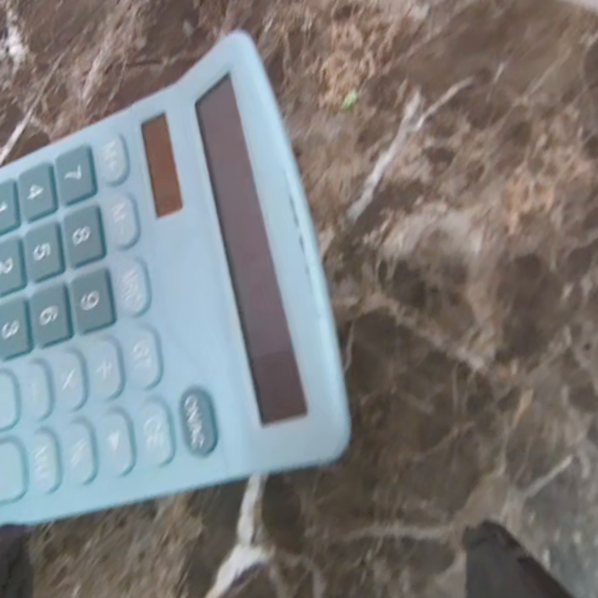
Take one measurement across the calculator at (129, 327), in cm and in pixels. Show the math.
Real span ≈ 11.4 cm
Edge pixels: (87, 128), (165, 495)
Span in the image = sqrt((165 - 87)^2 + (495 - 128)^2) = 375 px
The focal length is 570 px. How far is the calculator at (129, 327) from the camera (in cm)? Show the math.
Depth = focal length * real span / span in the image = 570 * 11.4 / 375 = 17.3 cm
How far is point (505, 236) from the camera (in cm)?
17.8
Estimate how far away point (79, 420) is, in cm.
17.9
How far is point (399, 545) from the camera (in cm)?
16.8
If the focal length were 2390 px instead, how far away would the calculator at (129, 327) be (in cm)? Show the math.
Depth = focal length * real span / span in the image = 2390 * 11.4 / 375 = 72.7 cm
